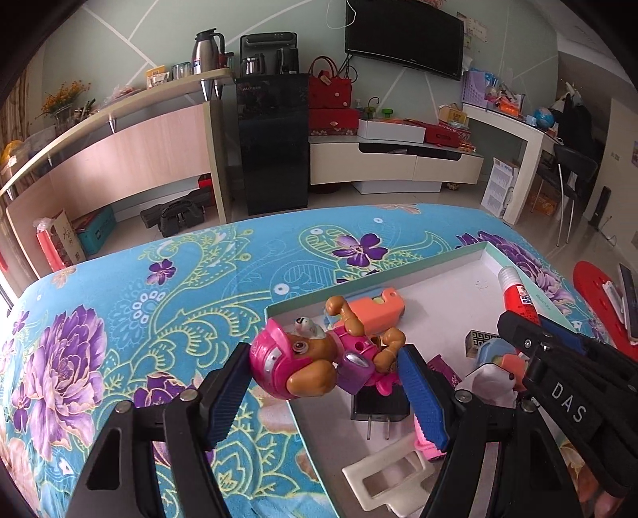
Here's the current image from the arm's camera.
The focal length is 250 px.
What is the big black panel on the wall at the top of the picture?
a TV

Let me know the depth of the pup toy at (315, 359). Answer in meters. Answer in JSON.
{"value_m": 0.102}

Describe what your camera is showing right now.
My black gripper is holding a brown and pink toy above a shallow box of assorted items on a bed with blue floral bedding, with a TV, cabinets and desks in the room beyond.

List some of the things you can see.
toy, glue-like tube, shallow box, floral bedding, TV, desk, chair

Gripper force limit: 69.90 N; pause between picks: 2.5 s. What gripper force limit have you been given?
My gripper force limit is 69.90 N.

